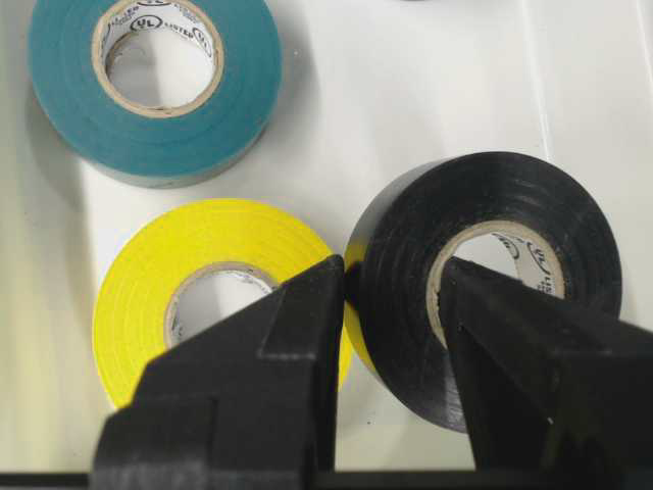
pixel (211, 37) camera range (inches)	8
sensor-to-black tape roll at (510, 191) distance (inches)	6
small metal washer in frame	False.
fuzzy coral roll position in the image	Not found.
d(pixel (41, 279), pixel (451, 386)) (inches)	5
